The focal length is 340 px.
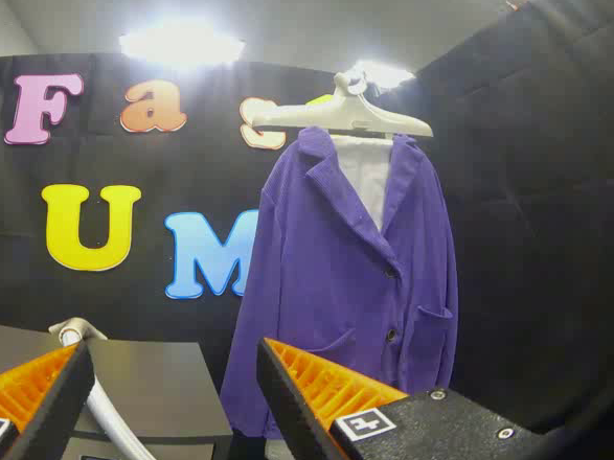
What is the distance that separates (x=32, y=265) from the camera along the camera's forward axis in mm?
766

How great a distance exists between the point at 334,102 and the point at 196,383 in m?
0.597

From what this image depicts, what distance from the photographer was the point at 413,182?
61.8cm

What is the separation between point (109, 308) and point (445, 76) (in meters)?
1.484

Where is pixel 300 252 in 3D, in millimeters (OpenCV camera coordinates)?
(-9, 40, 537)

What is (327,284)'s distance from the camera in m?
0.548

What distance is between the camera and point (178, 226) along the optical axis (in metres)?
1.011

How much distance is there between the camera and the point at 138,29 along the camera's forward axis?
2.365m

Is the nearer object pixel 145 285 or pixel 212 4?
pixel 145 285

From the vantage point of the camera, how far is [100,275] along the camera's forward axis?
2.916ft

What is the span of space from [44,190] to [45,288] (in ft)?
1.171

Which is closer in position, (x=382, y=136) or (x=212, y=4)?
(x=382, y=136)

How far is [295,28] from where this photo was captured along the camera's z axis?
2.814m

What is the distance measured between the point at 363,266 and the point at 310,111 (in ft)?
1.088

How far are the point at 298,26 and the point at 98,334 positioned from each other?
3.340 meters

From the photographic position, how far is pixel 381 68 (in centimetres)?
373.2

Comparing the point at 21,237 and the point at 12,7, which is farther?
the point at 12,7

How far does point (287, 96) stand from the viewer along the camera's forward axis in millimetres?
1315

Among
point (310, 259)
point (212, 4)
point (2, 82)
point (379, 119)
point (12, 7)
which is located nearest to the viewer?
point (310, 259)

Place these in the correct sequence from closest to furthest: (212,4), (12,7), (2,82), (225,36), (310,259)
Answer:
(310,259), (2,82), (12,7), (212,4), (225,36)

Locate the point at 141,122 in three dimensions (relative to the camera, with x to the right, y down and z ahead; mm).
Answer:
(-542, -424, 1012)

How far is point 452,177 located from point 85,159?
123.9 centimetres

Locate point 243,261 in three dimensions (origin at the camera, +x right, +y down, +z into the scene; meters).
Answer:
(-0.200, 0.117, 1.081)
